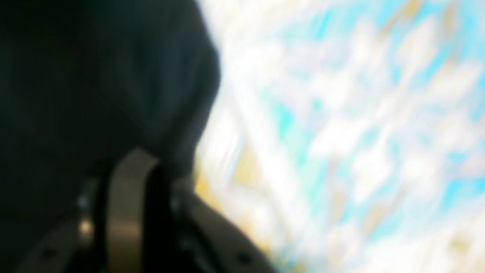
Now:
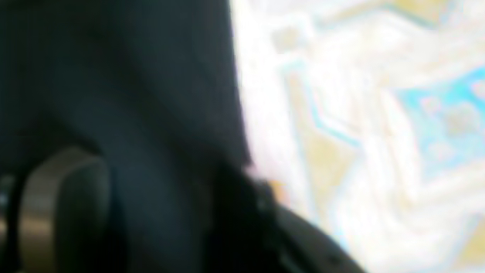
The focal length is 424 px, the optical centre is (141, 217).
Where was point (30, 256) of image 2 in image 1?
moved
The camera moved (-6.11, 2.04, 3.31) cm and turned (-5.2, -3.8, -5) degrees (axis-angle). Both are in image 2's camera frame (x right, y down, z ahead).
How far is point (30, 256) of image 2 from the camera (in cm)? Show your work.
Match in image 1: it moved, so can't triangulate
Depth by eye ≈ 8.6 cm
